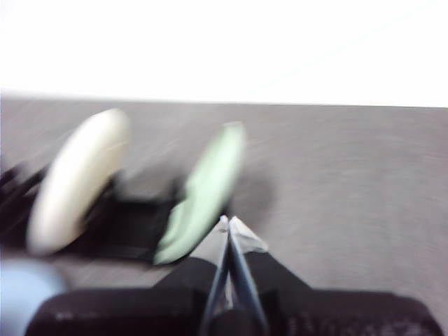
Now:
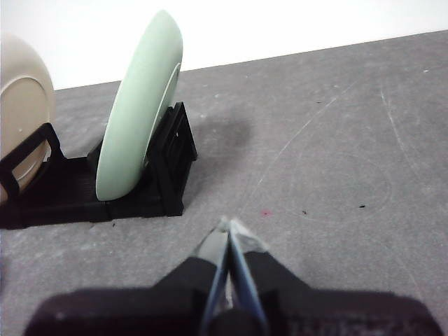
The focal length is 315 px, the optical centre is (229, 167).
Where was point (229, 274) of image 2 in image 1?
on the gripper
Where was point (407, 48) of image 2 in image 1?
[423, 125]
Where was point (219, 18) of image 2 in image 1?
[262, 64]
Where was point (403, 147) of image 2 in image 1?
[399, 243]
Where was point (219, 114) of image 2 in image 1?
[252, 166]
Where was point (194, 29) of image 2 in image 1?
[238, 69]
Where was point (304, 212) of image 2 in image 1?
hidden
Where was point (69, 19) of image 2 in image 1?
[126, 40]
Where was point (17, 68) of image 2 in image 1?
[112, 143]
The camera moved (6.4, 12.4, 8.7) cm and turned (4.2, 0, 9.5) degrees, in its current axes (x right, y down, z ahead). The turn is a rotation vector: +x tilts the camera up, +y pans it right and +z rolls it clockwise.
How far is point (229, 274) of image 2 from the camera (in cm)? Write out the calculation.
Same point in image 1: it moves with the camera, so can't triangulate
Depth ≈ 11.9 cm
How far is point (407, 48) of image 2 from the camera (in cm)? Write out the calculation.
Same point in image 1: (423, 125)
Lens distortion: small
Corrected for the turn = (423, 125) rotated by (-4.2, 0, -9.5) degrees = (413, 117)
Disparity in y = 117 - 48 = 69 px
Pixels from centre = 117 - 167 = -50 px
Depth = (focal length · move down - pixels from centre · move ahead) / disparity = (315 · 12.4 - (-50) · 8.7) / 69 = (3906 - (-435)) / 69 = 4341 / 69 = 62.9 cm
